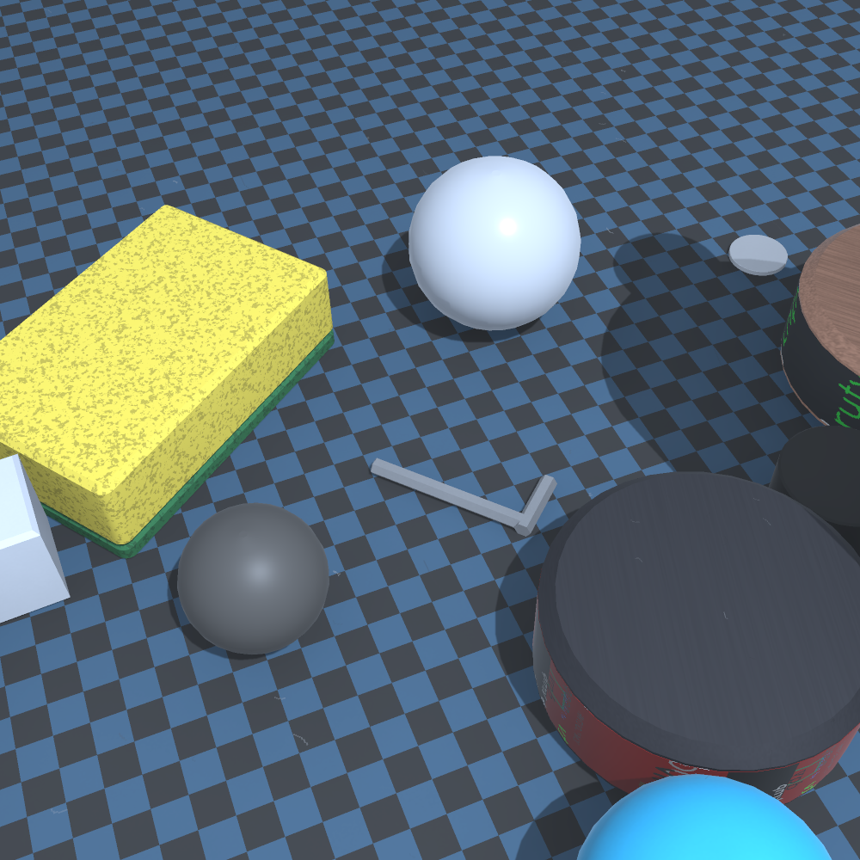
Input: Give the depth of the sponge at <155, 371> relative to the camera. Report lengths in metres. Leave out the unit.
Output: 0.331
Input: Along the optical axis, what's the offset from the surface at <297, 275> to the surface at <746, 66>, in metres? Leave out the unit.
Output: 0.133
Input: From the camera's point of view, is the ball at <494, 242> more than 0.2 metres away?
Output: Yes.
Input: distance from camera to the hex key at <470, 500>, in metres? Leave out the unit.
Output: 0.334
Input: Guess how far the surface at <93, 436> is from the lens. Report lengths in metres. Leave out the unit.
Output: 0.315
